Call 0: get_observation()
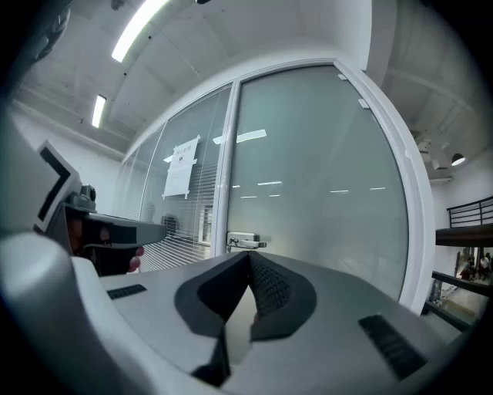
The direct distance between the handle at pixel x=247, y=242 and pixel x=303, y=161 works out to 47 centimetres.
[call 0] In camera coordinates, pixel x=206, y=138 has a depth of 79 centimetres.
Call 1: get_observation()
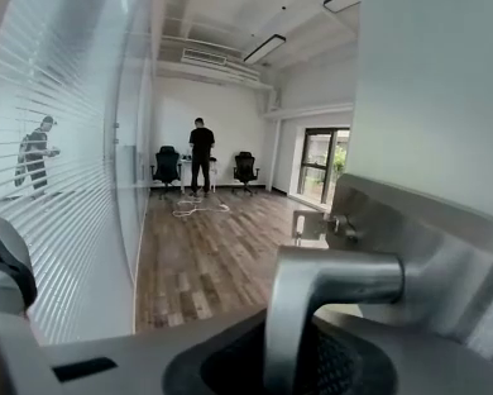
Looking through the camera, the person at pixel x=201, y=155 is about 425 centimetres away.
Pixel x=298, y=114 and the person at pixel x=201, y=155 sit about 237 centimetres from each other.
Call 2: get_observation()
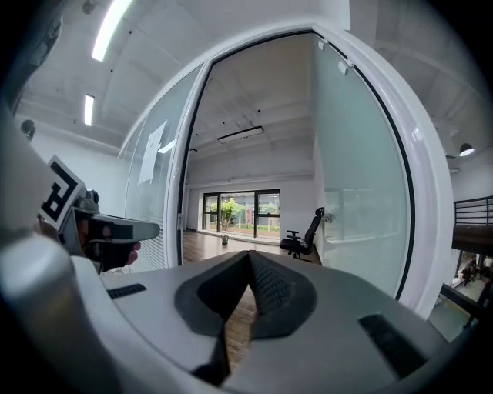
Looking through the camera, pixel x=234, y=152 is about 449 centimetres away.
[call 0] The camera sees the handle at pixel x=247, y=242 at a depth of 52 centimetres.
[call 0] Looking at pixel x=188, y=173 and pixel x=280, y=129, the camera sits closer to pixel x=280, y=129.
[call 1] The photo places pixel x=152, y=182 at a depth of 474 centimetres.
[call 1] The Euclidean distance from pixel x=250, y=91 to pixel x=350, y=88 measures 301 centimetres.
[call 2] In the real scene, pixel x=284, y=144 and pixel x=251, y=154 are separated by 123 centimetres, point to point.
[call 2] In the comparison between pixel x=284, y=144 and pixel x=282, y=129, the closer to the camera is pixel x=282, y=129.
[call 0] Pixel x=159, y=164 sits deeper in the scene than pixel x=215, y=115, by 21 centimetres.
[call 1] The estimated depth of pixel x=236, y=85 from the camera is 500 centimetres.
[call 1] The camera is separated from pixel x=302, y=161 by 492 centimetres.
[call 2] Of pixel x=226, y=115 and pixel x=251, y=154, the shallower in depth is pixel x=226, y=115.
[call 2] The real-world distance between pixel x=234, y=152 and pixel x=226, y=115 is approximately 179 centimetres.
